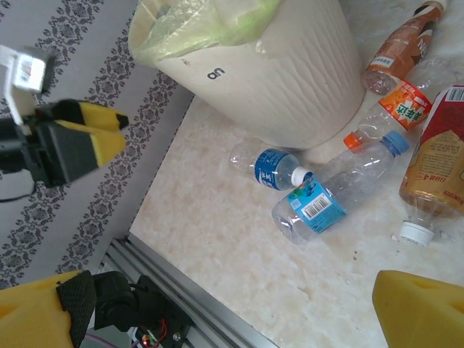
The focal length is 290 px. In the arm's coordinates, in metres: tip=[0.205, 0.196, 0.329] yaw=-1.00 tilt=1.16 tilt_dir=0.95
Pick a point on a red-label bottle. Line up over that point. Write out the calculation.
Red-label bottle: at (438, 163)
Going straight down, the gripper lands at: (424, 333)
Gap right in the image ≈ 0.074 m
Gap up in the image ≈ 0.151 m
Image right, in the arm's axes = (cos(yaw), sin(yaw)) = (cos(-1.00), sin(-1.00)) = (0.540, -0.841)
Image up, in the arm's axes = (-sin(yaw), cos(yaw)) = (0.841, 0.540)
Move = gap right · image right + gap up · image up = 0.074 · (0.540, -0.841) + 0.151 · (0.841, 0.540) = (0.167, 0.019) m
Goal = tip + move = (0.205, 0.196) + (0.167, 0.019) = (0.372, 0.215) m
Length of the move = √(0.167² + 0.019²) = 0.168 m
Lined up before moving (within 0.02 m)? 0.168 ≥ 0.02, so no
